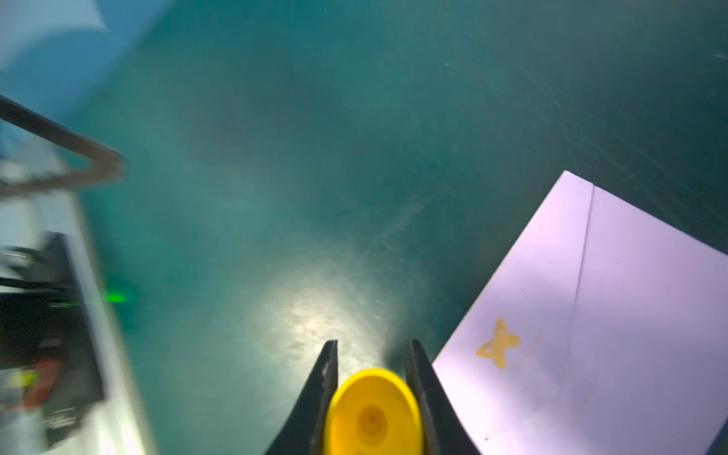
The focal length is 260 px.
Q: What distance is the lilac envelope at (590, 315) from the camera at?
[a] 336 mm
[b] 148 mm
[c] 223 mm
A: [b]
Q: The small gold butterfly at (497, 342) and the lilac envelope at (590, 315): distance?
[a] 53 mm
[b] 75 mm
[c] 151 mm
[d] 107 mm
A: [a]
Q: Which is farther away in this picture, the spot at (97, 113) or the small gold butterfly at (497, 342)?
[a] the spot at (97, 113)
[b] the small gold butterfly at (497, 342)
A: [a]
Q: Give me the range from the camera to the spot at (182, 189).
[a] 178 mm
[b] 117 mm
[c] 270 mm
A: [c]
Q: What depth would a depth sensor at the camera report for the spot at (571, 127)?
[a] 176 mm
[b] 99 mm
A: [a]
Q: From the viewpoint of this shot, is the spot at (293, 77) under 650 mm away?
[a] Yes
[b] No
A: [a]
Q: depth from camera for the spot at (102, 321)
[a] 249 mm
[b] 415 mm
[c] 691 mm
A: [a]
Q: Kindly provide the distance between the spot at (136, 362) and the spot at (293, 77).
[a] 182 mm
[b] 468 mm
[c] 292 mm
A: [c]
